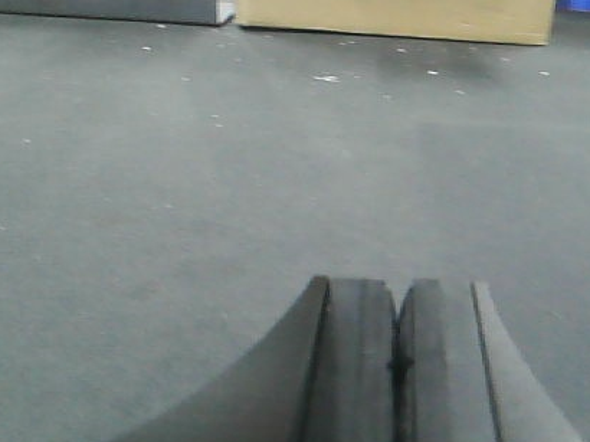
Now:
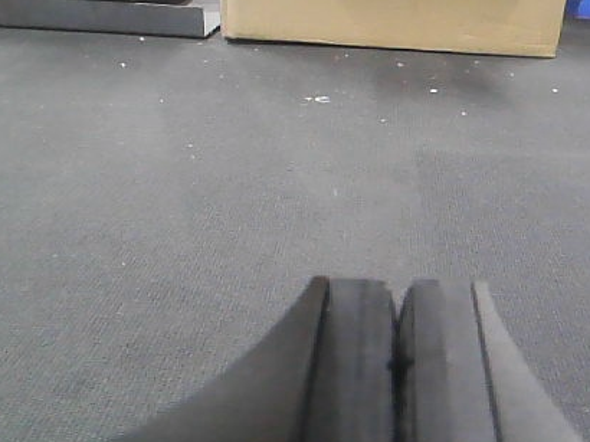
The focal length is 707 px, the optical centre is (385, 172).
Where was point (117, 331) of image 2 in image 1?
[168, 257]
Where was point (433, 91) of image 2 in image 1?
[433, 73]
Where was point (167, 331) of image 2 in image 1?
[210, 258]
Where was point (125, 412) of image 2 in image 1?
[183, 313]
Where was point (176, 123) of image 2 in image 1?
[200, 98]
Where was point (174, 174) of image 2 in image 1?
[203, 140]
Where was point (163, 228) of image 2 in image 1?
[198, 182]
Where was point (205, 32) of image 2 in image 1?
[219, 20]
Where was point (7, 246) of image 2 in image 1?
[66, 194]
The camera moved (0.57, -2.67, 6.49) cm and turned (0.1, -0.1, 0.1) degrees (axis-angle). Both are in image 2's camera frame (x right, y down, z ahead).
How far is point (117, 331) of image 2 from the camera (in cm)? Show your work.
Match in image 1: (168, 257)
Lens distortion: small
Corrected for the turn = (168, 257) rotated by (-0.1, 0.1, -0.1) degrees = (169, 259)
Shift in y = 259 - 331 = -72 px
Pixels from centre = 259 - 172 = 87 px
Depth = (focal length · move down - pixels from centre · move ahead) / shift = (707 · (-2.67) - 87 · 6.49) / (-72) = (-1887.69 - 564.63) / (-72) = -2452.32 / (-72) = 34.1 cm
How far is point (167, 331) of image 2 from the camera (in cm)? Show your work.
Match in image 1: (210, 258)
Lens distortion: small
Corrected for the turn = (210, 258) rotated by (-0.1, 0.1, -0.1) degrees = (211, 260)
Shift in y = 260 - 331 = -71 px
Pixels from centre = 260 - 172 = 88 px
Depth = (focal length · move down - pixels from centre · move ahead) / shift = (707 · (-2.67) - 88 · 6.49) / (-71) = (-1887.69 - 571.12) / (-71) = -2458.81 / (-71) = 34.6 cm
